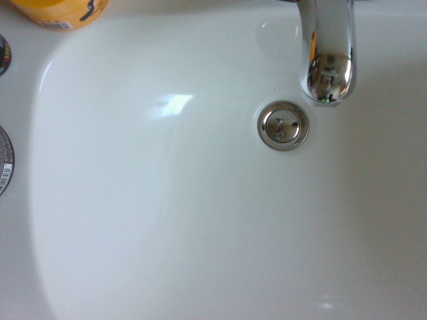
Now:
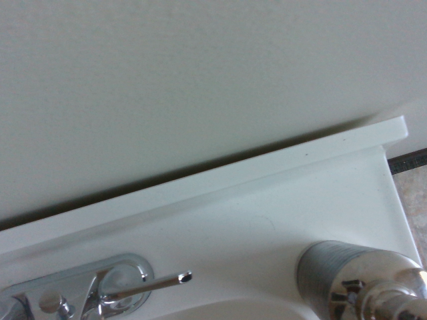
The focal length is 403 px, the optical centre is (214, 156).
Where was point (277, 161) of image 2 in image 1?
out of view
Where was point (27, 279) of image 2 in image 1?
out of view
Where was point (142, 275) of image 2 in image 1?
out of view
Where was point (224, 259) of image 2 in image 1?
out of view
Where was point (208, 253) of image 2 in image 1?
out of view
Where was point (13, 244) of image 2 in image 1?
out of view
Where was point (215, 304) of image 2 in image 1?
out of view
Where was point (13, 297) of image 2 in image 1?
out of view
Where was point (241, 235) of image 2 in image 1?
out of view
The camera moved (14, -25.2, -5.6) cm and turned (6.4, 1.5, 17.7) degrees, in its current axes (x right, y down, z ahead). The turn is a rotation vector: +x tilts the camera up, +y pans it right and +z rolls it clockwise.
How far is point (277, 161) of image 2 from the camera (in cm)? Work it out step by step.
Same point in image 1: out of view, so can't triangulate
Estimated depth ≈ 30.9 cm
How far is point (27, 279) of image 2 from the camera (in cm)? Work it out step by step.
Same point in image 1: out of view, so can't triangulate
Estimated depth ≈ 35.6 cm
